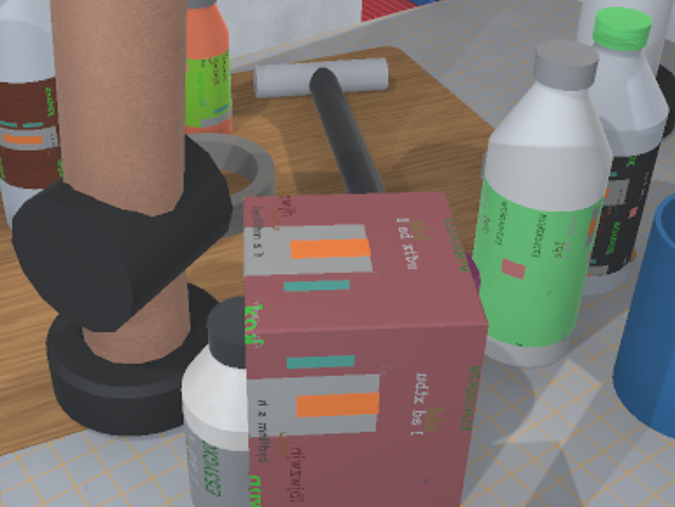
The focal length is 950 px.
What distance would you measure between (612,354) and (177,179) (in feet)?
0.907

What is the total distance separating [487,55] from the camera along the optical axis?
864mm

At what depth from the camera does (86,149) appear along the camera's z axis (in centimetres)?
40.5

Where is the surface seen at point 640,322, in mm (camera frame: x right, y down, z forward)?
(156, 35, 491)

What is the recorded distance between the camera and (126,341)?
0.474 meters

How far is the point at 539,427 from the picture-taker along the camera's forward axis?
507 millimetres

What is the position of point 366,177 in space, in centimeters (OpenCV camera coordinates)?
(2.0, -5.2, 64.4)

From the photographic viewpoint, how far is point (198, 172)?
0.458 meters

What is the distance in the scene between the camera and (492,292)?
1.708 feet

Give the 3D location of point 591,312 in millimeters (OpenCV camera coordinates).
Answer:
(155, 35, 582)

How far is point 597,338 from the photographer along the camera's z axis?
563 millimetres

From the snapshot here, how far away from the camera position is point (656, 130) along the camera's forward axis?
52.9cm

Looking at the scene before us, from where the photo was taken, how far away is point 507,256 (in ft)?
1.641
